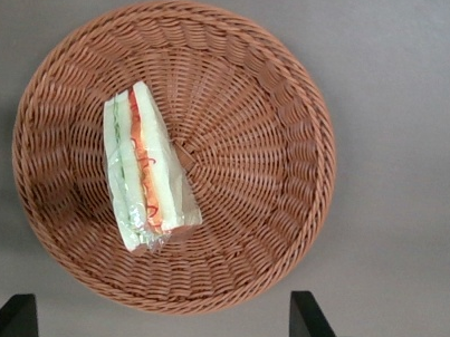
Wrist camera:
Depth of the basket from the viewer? 423 mm
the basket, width 291 mm
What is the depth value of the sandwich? 353 mm
